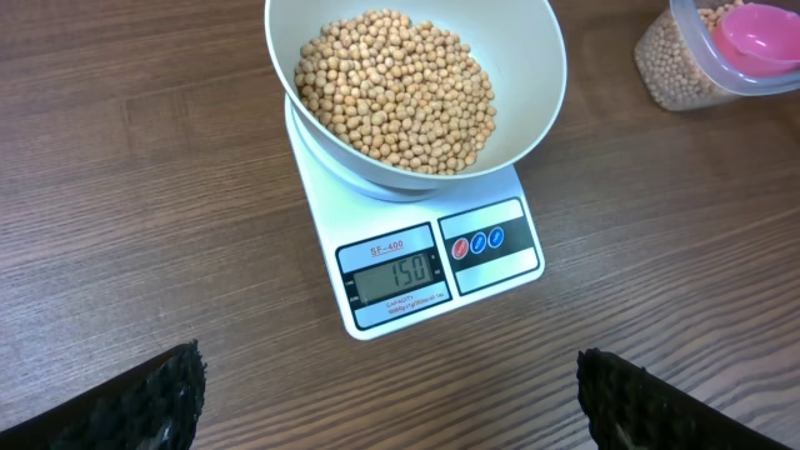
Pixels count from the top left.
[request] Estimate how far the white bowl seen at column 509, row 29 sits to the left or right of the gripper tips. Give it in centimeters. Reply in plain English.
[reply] The lateral shift required before the jaws line up with the white bowl seen at column 509, row 29 is 7.1 cm to the right.
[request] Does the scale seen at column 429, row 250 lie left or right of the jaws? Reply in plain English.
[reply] The scale seen at column 429, row 250 is positioned to the gripper's right.
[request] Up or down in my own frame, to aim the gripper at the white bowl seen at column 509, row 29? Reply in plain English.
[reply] For pointing at the white bowl seen at column 509, row 29, the required vertical shift in gripper coordinates is up.
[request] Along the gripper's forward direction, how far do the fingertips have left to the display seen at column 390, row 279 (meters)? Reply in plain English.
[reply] Looking down the gripper's axis, the fingertips are behind the display seen at column 390, row 279 by 0.153 m.
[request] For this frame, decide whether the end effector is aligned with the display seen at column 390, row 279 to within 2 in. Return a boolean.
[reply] False
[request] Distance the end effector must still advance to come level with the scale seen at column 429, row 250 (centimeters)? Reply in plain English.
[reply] In the pointing direction, the distance still to close between the jaws and the scale seen at column 429, row 250 is 16.9 cm.
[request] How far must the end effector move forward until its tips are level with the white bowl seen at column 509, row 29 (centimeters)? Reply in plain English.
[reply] The gripper's remaining advance to be level with the white bowl seen at column 509, row 29 is 22.2 cm.
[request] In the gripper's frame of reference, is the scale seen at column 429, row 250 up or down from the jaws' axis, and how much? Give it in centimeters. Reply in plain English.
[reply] For the arm to point straight at the scale seen at column 429, row 250, its up/down shift in the gripper's frame is 6.4 cm down.
